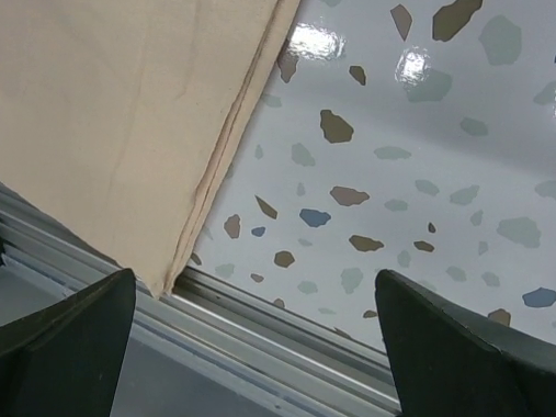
the spot at pixel column 20, row 290 farther than the spot at pixel column 112, row 326 by (centimetres) = 35.5
dist the spot at pixel column 114, row 245 to the spot at pixel column 462, row 347 (centimetres) = 30.7
closer: the spot at pixel column 462, row 347 or the spot at pixel column 297, row 267 = spot at pixel column 462, row 347
the spot at pixel column 485, row 63 compared to the spot at pixel column 178, row 198, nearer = spot at pixel column 485, row 63
the spot at pixel column 114, row 245 z distance from camera (centimetres) = 34.3
distance from the spot at pixel column 485, row 63 to the spot at pixel column 20, row 290 (centimetres) = 50.6
the spot at pixel column 178, row 198 ↔ the spot at pixel column 112, row 326 distance (centimetres) = 16.8
